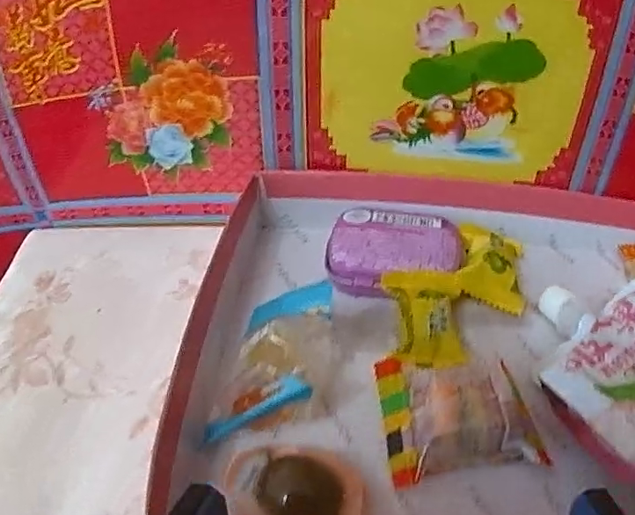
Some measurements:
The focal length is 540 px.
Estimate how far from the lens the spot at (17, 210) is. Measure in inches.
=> About 11.1 inches.
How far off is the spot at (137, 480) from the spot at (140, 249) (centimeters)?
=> About 12.6 centimeters.
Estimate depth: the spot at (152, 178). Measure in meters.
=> About 0.266 meters.
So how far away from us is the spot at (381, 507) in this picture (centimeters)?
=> About 16.2 centimeters.
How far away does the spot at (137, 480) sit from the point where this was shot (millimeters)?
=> About 173 millimeters.
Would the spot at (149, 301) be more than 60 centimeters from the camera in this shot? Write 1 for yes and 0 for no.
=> 0
